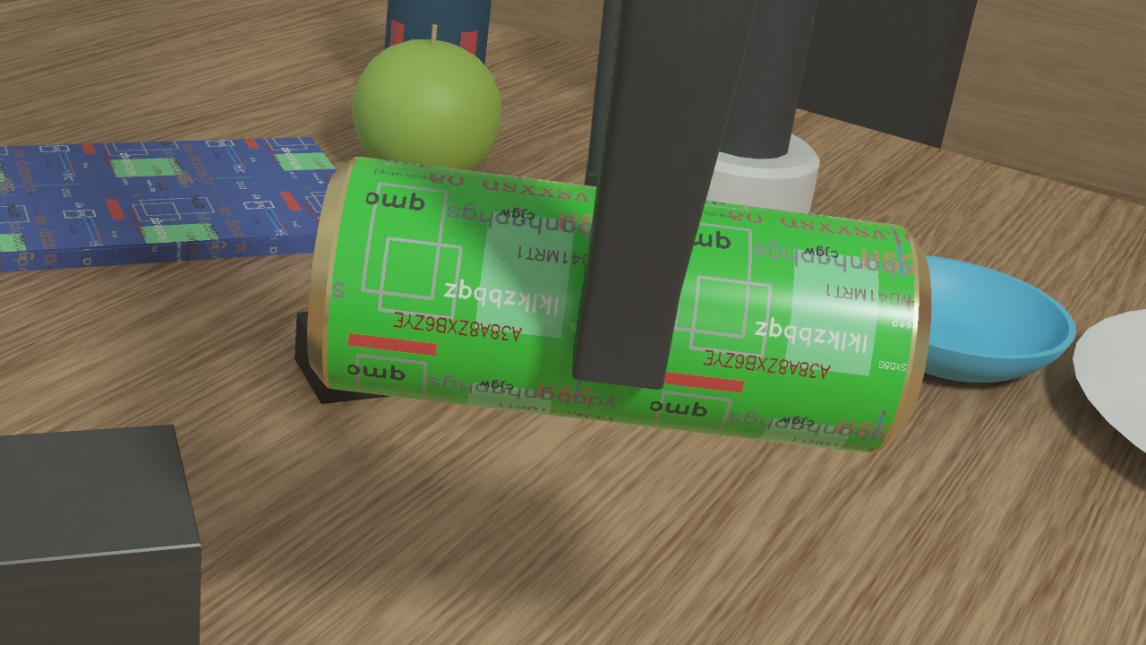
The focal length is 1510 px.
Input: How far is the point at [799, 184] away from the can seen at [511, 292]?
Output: 19.1 in
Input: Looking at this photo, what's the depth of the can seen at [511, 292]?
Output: 12.6 in
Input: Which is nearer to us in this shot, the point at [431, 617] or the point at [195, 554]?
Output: The point at [195, 554]
